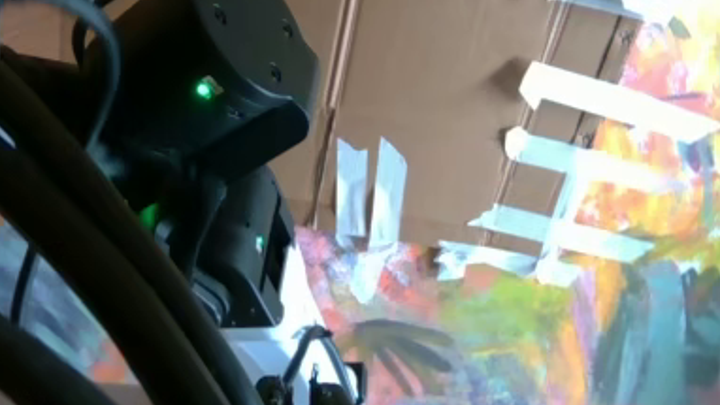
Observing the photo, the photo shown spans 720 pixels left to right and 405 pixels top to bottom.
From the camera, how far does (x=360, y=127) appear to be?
0.991 m

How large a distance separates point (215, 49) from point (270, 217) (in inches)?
4.86

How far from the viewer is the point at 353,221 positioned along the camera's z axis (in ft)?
3.522

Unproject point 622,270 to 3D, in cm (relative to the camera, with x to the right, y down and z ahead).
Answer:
(47.1, 12.2, 115.2)

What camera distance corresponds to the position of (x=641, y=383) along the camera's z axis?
128.5 cm

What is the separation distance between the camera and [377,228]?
108.5 centimetres

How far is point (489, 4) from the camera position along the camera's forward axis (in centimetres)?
91.2

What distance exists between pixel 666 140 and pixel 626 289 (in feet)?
0.968

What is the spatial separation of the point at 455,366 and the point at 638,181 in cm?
49.1

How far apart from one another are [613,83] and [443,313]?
1.647 feet

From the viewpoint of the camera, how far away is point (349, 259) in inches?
43.91

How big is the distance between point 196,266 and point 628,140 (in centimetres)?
93.6

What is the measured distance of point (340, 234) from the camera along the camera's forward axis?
3.560ft

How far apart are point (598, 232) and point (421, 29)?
19.14 inches

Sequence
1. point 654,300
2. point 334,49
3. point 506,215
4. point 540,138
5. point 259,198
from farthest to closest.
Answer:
point 654,300
point 506,215
point 540,138
point 334,49
point 259,198

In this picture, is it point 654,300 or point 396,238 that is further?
point 654,300

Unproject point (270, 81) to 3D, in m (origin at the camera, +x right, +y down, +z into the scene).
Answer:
(-0.031, -0.041, 0.207)

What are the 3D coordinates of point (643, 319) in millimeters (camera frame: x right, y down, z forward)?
(531, 220, 1206)

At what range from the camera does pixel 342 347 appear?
1.217m

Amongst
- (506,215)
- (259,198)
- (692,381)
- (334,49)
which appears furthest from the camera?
(692,381)

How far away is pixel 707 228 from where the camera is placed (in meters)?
1.117

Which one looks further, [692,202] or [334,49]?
[692,202]

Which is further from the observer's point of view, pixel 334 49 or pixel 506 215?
pixel 506 215
